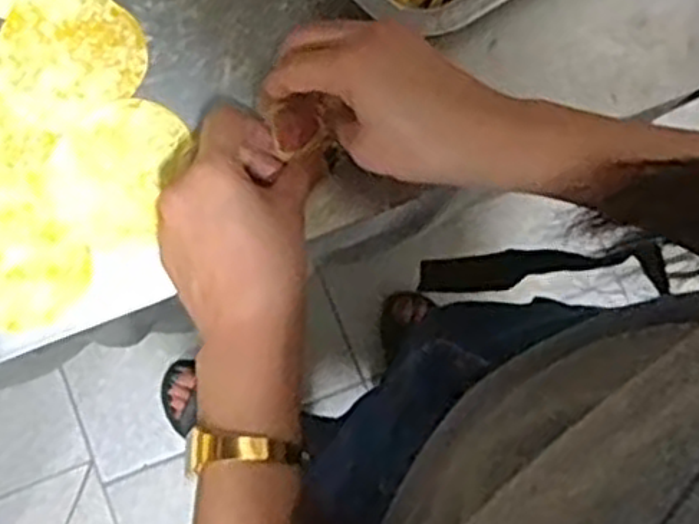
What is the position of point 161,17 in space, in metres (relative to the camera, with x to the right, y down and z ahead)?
(-0.106, -0.138, 0.488)

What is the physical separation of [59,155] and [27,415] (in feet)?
2.73

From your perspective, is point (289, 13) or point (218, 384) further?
point (289, 13)

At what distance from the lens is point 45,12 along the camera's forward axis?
47.3 cm

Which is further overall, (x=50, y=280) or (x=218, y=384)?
(x=50, y=280)

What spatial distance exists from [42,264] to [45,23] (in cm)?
13.5

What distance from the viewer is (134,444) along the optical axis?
124.8cm

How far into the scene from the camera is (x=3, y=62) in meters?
0.47

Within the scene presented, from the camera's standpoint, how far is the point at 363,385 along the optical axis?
1.29 metres

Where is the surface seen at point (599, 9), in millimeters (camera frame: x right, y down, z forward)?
(141, -146, 531)

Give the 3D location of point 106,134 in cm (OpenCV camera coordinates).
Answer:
(-13.3, -7.0, 47.5)

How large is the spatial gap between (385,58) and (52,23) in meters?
0.20

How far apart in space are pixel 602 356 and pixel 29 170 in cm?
30.1

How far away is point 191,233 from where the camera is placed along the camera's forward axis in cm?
41.1

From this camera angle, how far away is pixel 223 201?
413mm

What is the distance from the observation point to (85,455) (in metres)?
1.23

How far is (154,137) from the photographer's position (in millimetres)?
478

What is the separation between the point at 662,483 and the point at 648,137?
24.5cm

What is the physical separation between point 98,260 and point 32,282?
0.123 ft

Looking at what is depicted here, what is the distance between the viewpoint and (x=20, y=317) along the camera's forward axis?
18.26 inches
